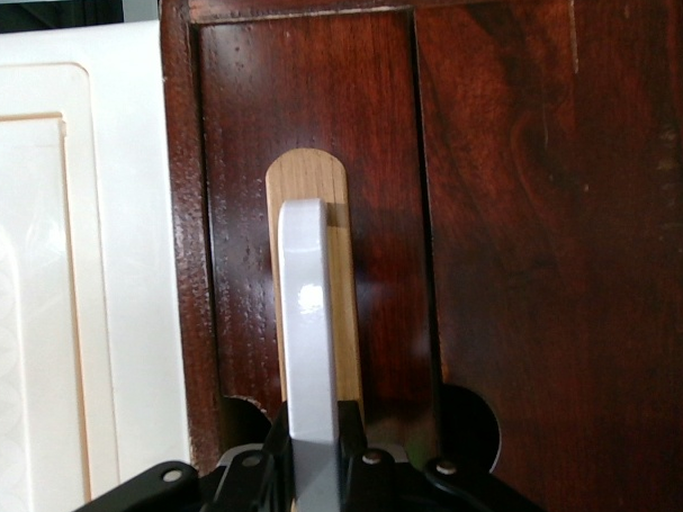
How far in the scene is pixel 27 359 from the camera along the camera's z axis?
169 mm

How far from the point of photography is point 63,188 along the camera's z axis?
166 mm

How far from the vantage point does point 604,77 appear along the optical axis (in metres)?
0.151

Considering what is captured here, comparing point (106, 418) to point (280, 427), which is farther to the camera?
point (106, 418)

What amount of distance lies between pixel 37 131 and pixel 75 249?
0.153 ft

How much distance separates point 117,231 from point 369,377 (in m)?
0.109

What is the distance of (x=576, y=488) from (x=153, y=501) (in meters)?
0.143

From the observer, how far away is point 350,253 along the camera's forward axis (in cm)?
15.5

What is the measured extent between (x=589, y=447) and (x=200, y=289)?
0.153 meters

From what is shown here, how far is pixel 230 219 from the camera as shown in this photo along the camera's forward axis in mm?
161

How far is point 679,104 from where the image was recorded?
0.150 m

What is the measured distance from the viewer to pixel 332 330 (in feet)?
0.438

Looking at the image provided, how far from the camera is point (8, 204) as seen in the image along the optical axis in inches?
6.60

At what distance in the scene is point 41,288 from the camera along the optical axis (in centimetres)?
16.8

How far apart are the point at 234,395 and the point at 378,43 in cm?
13.9

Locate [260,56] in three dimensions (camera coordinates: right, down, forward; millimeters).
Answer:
(-29, -72, 160)

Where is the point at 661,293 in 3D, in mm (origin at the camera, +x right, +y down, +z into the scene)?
(113, 13, 152)

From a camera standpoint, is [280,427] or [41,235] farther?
[41,235]

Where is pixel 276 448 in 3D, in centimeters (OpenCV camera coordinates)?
(-1.8, 5.5, 12.3)

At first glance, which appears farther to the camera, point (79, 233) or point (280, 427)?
point (79, 233)

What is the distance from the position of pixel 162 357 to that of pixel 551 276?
14.7cm
